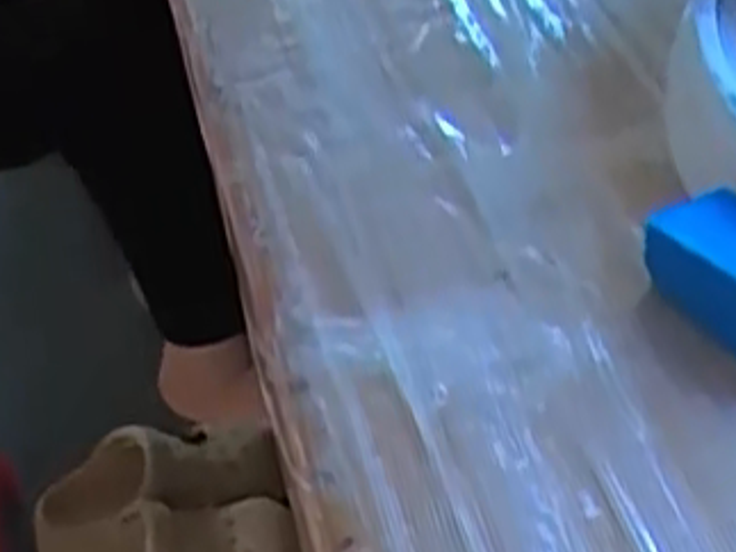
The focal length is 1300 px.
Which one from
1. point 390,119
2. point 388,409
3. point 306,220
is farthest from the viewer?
point 390,119

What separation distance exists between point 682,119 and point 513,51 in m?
0.083

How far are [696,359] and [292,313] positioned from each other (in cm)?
11.3

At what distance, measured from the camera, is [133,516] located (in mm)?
1167

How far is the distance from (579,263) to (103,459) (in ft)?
3.158

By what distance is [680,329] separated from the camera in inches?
14.24

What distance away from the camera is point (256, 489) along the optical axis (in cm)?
121.9

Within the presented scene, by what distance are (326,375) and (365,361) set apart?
1.1 cm

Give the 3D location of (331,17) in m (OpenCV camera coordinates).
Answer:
(-0.014, -0.100, 0.507)

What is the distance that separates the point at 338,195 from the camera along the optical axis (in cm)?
42.4

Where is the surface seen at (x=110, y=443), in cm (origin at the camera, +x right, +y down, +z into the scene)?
(-25.0, 16.3, 125.8)

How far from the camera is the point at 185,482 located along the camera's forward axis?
1231 millimetres

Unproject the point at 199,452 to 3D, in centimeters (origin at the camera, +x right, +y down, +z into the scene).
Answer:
(-16.4, 17.1, 125.8)

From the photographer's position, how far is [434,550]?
31.4cm

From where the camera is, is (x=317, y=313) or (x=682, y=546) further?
(x=317, y=313)

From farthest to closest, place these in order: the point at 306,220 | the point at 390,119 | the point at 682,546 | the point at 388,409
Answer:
1. the point at 390,119
2. the point at 306,220
3. the point at 388,409
4. the point at 682,546

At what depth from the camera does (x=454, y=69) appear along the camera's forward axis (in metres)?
0.469

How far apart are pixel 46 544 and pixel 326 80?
36.25 inches

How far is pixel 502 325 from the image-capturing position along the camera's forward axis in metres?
0.367

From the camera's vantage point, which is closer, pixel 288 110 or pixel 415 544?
pixel 415 544

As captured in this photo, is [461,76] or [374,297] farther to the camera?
[461,76]

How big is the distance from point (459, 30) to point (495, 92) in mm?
29

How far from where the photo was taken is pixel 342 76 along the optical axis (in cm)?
47.3
